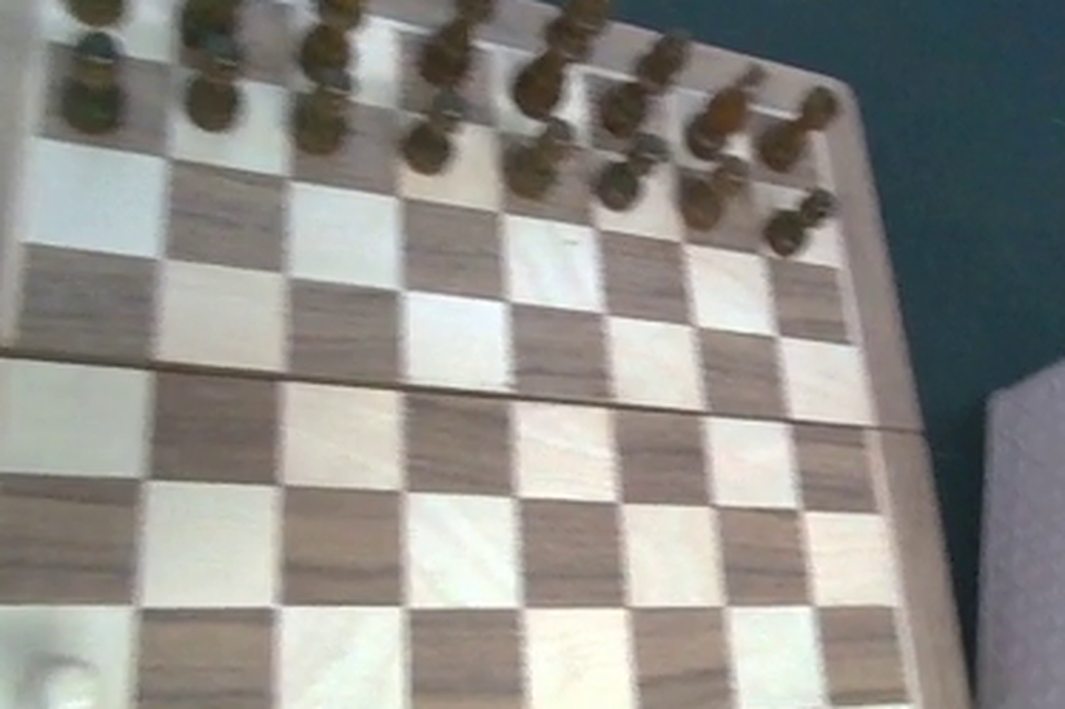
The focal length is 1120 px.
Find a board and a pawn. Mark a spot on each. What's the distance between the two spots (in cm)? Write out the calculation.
Board: at (548, 494), depth ~ 30.5 cm
Pawn: at (781, 146), depth ~ 38.3 cm
Gap across the image ~ 13.4 cm
Depth gap = 38.3 - 30.5 = 7.8 cm
Total distance = sqrt(gap across the image**2 + depth gap**2) = sqrt(13.4**2 + 7.8**2) = 15.5 cm
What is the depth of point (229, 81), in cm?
28.5
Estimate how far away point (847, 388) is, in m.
0.368
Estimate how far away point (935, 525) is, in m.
0.364
